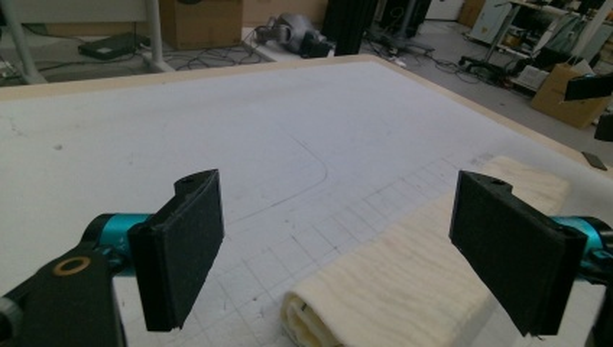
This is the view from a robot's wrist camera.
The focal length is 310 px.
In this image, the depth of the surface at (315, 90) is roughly 436 millimetres.
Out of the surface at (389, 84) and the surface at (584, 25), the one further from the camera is the surface at (584, 25).
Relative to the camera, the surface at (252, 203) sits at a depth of 239 millimetres.
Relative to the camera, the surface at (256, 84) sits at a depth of 413 millimetres.
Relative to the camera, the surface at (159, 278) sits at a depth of 64 millimetres.
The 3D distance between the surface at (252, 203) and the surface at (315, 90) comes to 246 millimetres.
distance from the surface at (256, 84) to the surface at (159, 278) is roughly 377 millimetres
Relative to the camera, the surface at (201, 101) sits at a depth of 348 millimetres.
